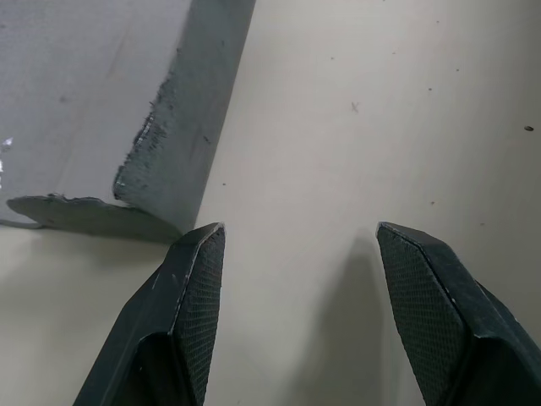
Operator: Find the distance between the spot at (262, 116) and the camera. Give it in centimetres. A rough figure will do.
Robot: ~14 centimetres
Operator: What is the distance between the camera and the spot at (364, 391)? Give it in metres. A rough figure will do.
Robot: ~0.09 metres
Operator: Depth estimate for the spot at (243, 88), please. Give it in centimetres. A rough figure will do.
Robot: ~15 centimetres
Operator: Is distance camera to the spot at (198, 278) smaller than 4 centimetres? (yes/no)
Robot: no
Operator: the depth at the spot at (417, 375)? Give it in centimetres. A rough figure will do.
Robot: ~8 centimetres
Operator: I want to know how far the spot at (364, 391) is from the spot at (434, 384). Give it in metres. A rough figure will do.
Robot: ~0.03 metres
